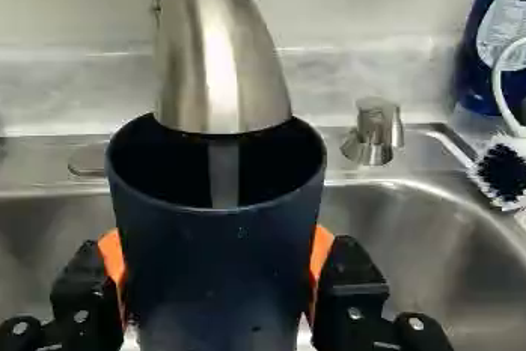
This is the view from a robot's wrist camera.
### check: width of the small metal dispenser near <374, 128> < 20 mm? Reply YES or NO.
NO

### The white brush near <513, 175> is how far from the small metal dispenser near <374, 128>?
118 mm

### Distance of the white brush near <513, 175> from the lens?
305 mm

### how far is the curved faucet near <219, 53> from the sink near <440, 262> in real life
343 mm

### Of the curved faucet near <219, 53> and the small metal dispenser near <374, 128>, which has the smaller depth?
the curved faucet

